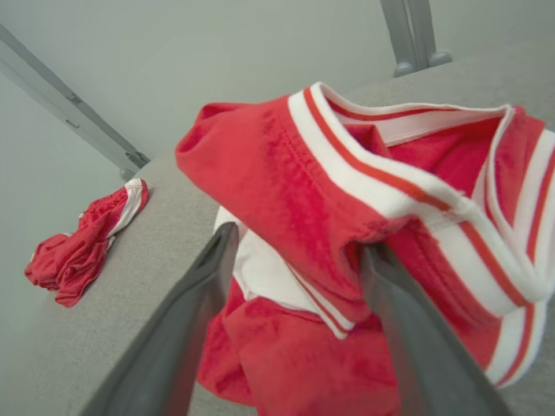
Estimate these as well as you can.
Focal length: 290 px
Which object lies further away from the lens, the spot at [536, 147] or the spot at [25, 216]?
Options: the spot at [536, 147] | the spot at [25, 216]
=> the spot at [25, 216]
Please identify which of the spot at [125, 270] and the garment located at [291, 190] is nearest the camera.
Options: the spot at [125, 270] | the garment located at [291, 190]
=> the garment located at [291, 190]
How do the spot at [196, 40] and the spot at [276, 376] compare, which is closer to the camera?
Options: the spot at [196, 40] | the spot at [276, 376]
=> the spot at [276, 376]
